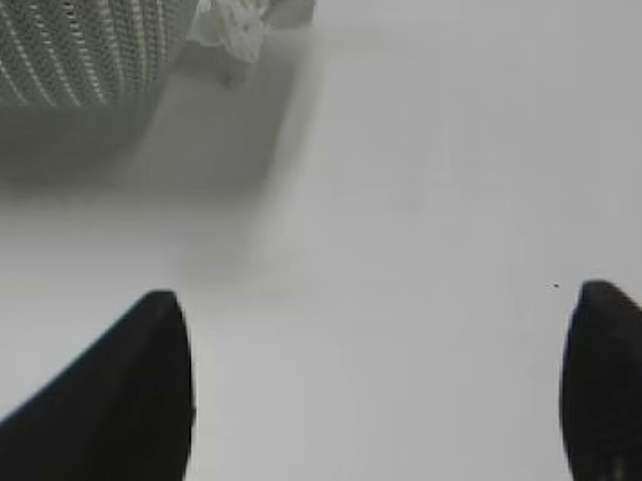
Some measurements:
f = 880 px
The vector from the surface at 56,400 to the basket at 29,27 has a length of 0.25 m.
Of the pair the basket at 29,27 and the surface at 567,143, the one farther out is the surface at 567,143.
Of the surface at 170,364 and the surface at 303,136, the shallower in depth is the surface at 170,364.
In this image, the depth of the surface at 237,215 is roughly 0.40 m.
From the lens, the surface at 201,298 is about 0.37 m away.
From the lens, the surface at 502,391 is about 0.34 m away.
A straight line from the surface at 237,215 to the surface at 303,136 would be 0.05 m long.
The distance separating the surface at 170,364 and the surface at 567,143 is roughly 0.33 m.
